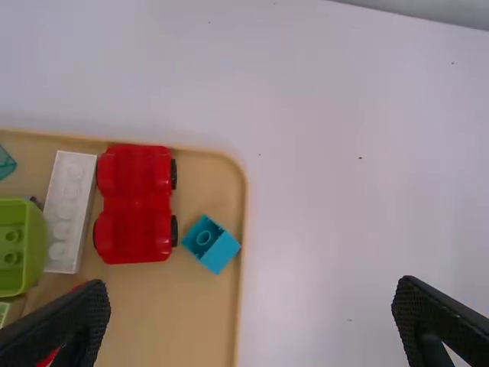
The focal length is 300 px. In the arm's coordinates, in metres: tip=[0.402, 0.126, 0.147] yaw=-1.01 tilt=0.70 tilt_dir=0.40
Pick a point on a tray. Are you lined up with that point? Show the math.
Tray: at (236, 303)
Where the gripper would land if it went straight down: (226, 271)
Offset right in the image ≈ 0.010 m
Offset up in the image ≈ -0.027 m
Image right, in the arm's axes = (cos(yaw), sin(yaw)) = (cos(-1.01), sin(-1.01)) = (0.532, -0.847)
Image up, in the arm's axes = (-sin(yaw), cos(yaw)) = (0.847, 0.532)
Move = offset right × image right + offset up × image up = 0.010 × (0.532, -0.847) + (-0.027) × (0.847, 0.532) = (-0.018, -0.023) m
New position = tip + move = (0.402, 0.126) + (-0.018, -0.023) = (0.384, 0.103) m
Distance to move = √((-0.018)² + (-0.023)²) = 0.029 m
Lined up (within 0.02 m)? 0.029 ≥ 0.02, so no
